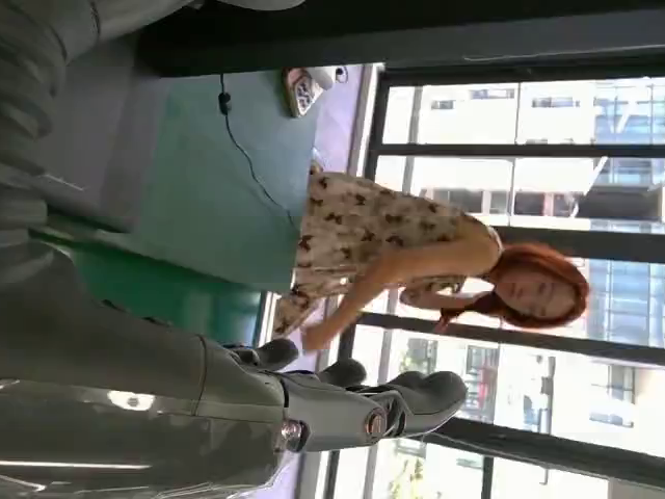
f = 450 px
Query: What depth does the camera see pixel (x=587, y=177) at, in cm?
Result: 232.2
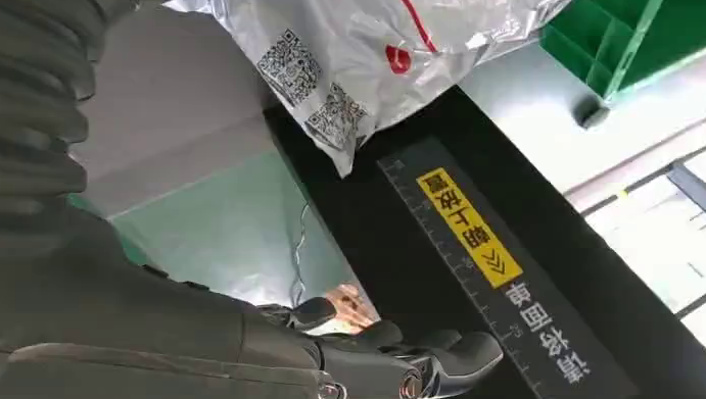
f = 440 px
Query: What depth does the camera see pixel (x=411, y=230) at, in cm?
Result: 24.8
